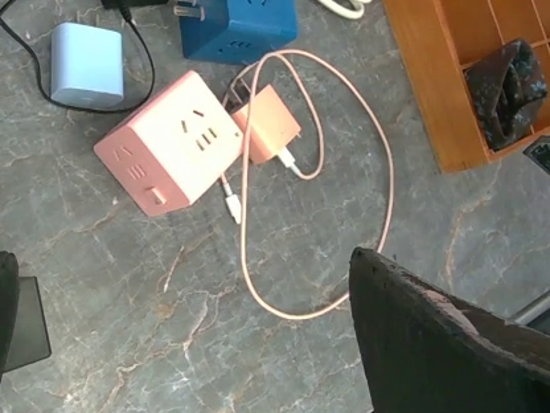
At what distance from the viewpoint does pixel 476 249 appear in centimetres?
58.5

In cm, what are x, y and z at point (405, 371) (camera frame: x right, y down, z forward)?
(2.4, 3.2, 11.6)

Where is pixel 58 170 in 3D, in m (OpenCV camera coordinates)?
(-0.132, -0.022, 0.333)

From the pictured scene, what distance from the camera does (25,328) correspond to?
0.920 feet

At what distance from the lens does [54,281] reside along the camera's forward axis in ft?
1.058

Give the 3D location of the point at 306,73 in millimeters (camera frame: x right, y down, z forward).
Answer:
(24, -110, 477)

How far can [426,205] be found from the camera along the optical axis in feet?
1.797

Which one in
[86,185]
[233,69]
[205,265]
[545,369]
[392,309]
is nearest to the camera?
[545,369]

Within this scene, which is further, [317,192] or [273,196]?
[317,192]

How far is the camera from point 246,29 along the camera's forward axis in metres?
0.368

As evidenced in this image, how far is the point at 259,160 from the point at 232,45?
8.2 cm

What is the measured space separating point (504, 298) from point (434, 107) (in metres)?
0.202

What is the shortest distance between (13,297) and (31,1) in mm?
264

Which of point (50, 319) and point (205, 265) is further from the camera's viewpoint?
point (205, 265)

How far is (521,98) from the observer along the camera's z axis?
0.573 m

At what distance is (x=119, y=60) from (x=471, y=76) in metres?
0.327

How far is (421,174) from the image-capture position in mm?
549

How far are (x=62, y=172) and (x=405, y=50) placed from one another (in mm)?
356

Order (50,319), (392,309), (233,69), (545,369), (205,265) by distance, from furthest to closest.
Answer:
(233,69), (205,265), (50,319), (392,309), (545,369)

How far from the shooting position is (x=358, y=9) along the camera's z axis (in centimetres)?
51.6

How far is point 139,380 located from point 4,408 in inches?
3.22

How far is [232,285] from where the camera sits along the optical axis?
1.316ft

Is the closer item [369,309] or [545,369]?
[545,369]
